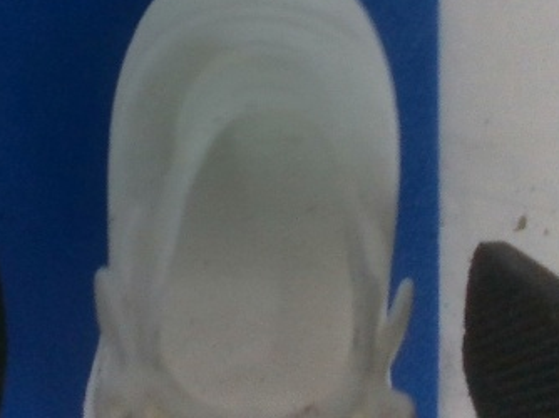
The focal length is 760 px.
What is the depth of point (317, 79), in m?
0.125
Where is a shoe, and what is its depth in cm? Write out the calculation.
Pixel: (248, 201)
Opposite edges: (107, 183), (397, 183)
Size in pixels = 397 - 107 = 290 px
True size ≈ 5.0 cm
Distance from the camera = focal length * true size / size in pixels = 760 * 5.0 / 290 = 13.1 cm
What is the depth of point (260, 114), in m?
0.124
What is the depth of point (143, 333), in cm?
13.3
